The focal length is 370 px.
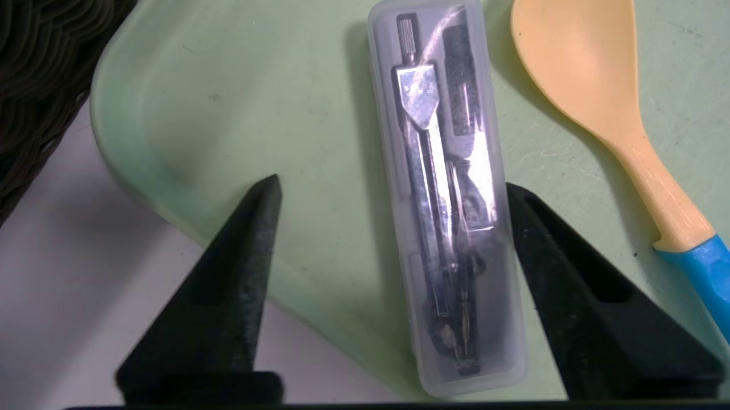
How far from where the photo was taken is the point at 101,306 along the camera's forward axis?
0.123 m

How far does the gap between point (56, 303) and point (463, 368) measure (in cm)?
13.6

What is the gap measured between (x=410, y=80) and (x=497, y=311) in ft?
0.243

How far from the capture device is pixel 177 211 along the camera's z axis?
0.382 feet

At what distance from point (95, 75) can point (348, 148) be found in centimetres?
8.1

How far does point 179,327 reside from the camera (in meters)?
0.069

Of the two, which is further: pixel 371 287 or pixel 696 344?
pixel 371 287

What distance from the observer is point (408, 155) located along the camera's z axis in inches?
4.27

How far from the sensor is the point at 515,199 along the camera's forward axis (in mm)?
109

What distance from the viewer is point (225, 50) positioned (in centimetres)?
11.5

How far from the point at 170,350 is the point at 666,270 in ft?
0.496

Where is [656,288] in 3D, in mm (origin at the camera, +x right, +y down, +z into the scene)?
(101, 28, 126)

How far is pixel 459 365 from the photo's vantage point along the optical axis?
0.113 m

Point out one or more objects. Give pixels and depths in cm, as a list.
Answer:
- case [450, 228]: 11.0 cm

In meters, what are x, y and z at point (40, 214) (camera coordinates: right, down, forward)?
(-0.107, 0.002, 0.120)

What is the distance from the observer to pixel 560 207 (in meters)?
0.122

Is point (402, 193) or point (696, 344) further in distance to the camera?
point (402, 193)
